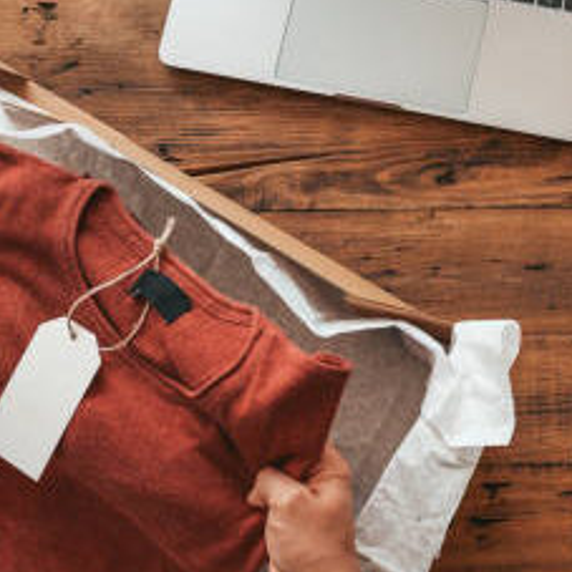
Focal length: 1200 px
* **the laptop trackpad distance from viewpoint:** 77.1 centimetres
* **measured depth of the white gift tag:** 66.5 centimetres
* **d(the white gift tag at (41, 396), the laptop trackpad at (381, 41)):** 30.3 centimetres
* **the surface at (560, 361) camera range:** 75.5 centimetres
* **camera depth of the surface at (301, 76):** 77.5 centimetres
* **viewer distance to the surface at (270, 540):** 65.8 centimetres
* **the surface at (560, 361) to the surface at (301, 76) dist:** 24.7 centimetres
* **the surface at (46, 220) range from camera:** 67.4 centimetres
